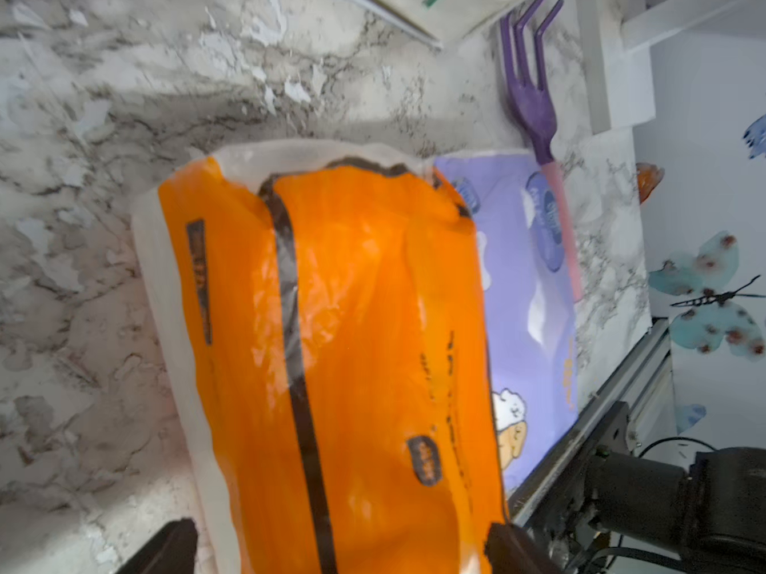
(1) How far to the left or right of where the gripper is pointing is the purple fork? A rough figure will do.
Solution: 0.14 m right
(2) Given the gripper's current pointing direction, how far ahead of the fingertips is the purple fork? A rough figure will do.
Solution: 0.26 m
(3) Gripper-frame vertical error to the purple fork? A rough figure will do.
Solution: 0.10 m up
